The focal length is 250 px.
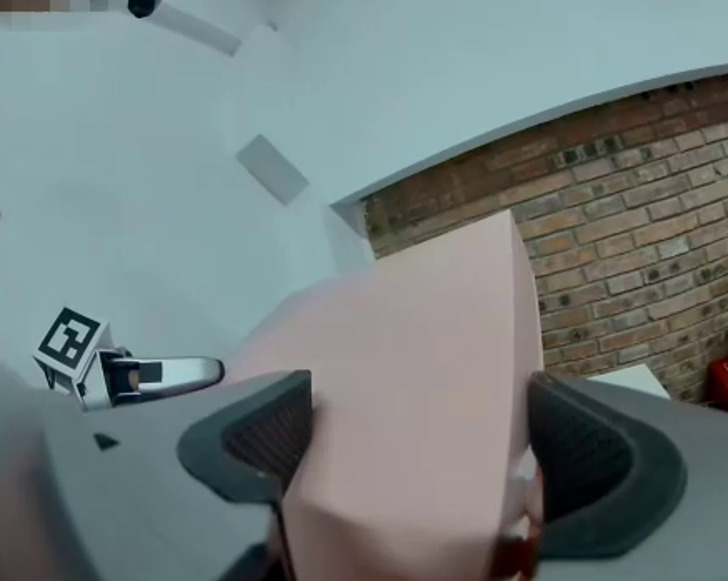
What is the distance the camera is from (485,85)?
48.0 centimetres

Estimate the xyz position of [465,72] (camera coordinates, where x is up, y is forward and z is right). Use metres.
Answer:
(0.596, 0.496, 0.258)

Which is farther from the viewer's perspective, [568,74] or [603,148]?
[603,148]

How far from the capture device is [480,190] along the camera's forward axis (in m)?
0.689

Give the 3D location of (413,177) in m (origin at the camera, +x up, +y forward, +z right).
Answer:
(0.392, 0.800, 0.166)

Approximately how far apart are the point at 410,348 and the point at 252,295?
71.2 centimetres

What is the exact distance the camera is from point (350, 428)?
8.8 centimetres

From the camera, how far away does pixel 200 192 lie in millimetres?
646

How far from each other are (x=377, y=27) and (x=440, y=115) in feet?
1.473

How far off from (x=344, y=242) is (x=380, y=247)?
0.489 ft

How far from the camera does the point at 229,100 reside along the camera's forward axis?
0.737 metres

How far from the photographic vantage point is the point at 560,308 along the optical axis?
0.631 m

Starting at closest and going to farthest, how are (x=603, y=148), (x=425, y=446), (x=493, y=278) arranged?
(x=425, y=446) < (x=493, y=278) < (x=603, y=148)

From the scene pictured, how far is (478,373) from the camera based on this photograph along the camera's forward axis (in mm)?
76

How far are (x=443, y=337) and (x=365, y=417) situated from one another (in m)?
0.042

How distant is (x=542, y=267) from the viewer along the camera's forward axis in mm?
638

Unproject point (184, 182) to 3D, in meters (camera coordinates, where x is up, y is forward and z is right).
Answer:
(0.280, 0.608, -0.513)

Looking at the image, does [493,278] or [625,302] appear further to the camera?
[625,302]

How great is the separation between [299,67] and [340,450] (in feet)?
3.930

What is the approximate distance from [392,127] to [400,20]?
0.406 metres

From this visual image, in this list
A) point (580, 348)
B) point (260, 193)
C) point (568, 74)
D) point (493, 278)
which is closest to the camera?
point (493, 278)

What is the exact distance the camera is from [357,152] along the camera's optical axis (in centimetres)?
72.8

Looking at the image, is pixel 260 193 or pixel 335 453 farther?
pixel 260 193
